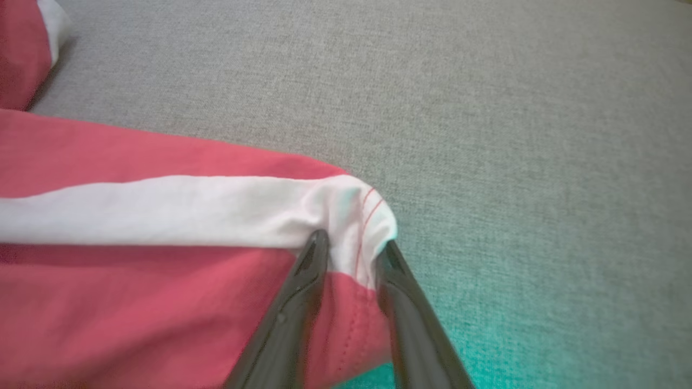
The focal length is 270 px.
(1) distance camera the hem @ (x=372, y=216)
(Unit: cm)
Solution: That's 9.4 cm.
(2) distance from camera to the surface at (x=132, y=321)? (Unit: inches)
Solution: Estimated at 3.4 in.
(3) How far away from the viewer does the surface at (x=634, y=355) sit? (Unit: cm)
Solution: Close to 8.4 cm.
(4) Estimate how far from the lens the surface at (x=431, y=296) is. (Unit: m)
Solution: Roughly 0.092 m from the viewpoint.
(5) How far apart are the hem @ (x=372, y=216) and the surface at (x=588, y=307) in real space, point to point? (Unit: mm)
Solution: Straight line: 82 mm.
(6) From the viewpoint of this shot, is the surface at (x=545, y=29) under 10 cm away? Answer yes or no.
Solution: No.
